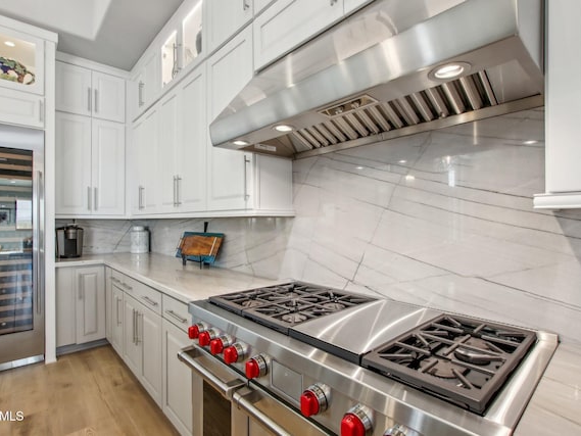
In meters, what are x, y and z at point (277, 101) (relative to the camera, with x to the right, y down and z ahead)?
(-0.05, -0.39, 1.08)

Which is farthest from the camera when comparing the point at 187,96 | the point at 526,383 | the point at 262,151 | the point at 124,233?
the point at 124,233

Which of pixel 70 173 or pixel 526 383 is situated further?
pixel 70 173

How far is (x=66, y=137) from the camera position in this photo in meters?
2.93

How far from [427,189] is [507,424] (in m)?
0.85

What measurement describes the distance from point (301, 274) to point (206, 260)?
875 millimetres

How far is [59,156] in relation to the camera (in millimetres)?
2895

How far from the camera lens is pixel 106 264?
2820 millimetres

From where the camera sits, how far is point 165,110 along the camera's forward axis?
8.08 feet

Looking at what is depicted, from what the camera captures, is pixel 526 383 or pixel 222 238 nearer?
pixel 526 383

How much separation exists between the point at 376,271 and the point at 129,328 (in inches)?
72.2

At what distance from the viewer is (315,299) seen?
1.35 metres

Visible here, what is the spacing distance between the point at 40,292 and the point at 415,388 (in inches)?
114

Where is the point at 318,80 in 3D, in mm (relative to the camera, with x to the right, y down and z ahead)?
(79, -402, 941)

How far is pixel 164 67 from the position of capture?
2.56m

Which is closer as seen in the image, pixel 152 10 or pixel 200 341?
pixel 200 341

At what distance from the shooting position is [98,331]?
287cm

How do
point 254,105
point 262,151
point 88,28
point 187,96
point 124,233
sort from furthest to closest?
point 124,233
point 88,28
point 187,96
point 262,151
point 254,105

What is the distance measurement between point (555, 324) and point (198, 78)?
2.09 meters

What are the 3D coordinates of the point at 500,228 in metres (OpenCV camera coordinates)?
(0.69, 0.03, 1.08)

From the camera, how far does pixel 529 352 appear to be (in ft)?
2.84

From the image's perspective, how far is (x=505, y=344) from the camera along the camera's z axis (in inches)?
34.7

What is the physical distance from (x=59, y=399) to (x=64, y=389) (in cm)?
13
